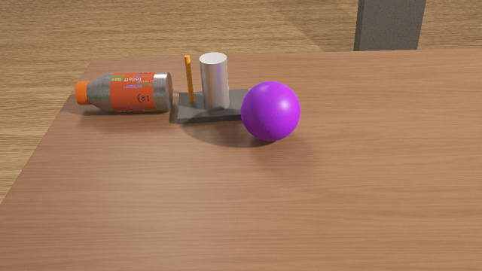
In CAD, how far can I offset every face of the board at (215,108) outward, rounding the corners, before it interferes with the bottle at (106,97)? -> about 0.8 centimeters
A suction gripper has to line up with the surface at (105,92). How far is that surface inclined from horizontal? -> about 62 deg
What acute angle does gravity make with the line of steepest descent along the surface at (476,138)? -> about 90 deg
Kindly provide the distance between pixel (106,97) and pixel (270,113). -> about 21.1 centimeters
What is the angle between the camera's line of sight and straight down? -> about 56 deg
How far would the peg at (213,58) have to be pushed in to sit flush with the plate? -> about 6.4 centimeters
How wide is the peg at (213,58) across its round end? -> about 3.2 centimeters
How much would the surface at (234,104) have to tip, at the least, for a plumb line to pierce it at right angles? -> about 0 deg
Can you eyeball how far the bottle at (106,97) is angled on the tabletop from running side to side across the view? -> about 1 deg
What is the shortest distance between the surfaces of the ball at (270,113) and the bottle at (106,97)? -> about 9.9 centimeters
